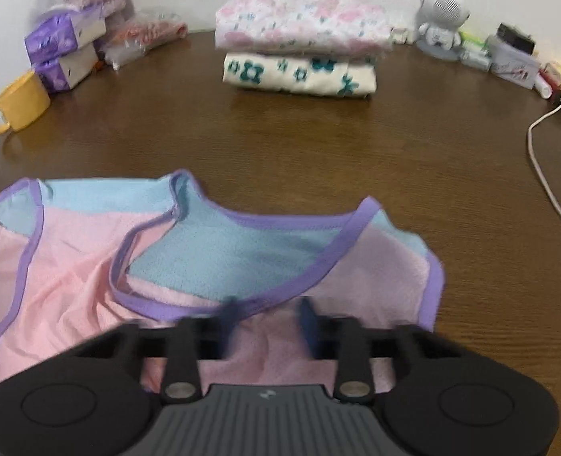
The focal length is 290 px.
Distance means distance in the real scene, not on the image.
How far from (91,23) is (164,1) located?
0.599ft

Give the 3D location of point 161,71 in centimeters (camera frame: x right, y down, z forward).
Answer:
(-18.2, -24.3, 39.1)

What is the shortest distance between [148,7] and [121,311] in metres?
0.648

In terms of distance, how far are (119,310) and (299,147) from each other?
198 mm

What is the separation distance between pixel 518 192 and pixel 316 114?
8.73 inches

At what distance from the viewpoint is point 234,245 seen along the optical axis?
0.655 feet

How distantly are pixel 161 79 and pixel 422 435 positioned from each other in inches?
18.20

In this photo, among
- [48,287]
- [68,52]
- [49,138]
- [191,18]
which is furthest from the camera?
[191,18]

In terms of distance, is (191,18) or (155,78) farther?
(191,18)

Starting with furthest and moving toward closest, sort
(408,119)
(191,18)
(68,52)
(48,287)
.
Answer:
(191,18) → (68,52) → (408,119) → (48,287)

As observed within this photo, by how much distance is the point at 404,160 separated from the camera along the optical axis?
0.246 metres

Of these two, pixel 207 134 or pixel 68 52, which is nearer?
pixel 207 134

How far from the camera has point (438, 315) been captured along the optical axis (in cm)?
16.6

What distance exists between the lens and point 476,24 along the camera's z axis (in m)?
0.373

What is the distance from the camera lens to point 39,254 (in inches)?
7.93

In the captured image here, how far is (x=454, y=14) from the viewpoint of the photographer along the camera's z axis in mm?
330

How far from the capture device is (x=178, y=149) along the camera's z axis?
0.268 m

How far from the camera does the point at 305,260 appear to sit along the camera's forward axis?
0.626ft

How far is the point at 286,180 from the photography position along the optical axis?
9.32 inches

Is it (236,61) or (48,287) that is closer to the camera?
(48,287)

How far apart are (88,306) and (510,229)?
33.6cm

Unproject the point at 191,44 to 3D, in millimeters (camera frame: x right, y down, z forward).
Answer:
(-158, -336, 454)

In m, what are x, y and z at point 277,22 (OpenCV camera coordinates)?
(0.000, -0.204, 0.246)
